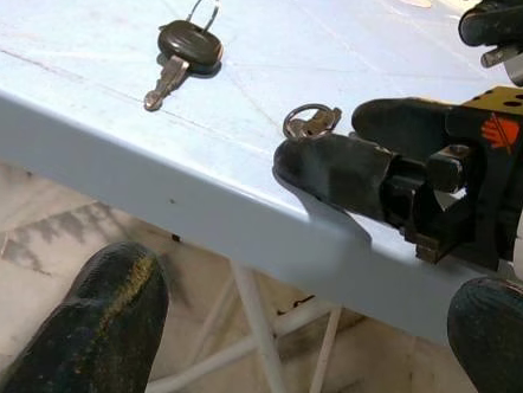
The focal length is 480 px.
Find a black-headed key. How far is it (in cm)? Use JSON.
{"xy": [191, 50], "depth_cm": 25.0}
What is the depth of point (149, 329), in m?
0.090
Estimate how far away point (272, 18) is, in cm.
33.6
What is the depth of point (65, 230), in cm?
102.0
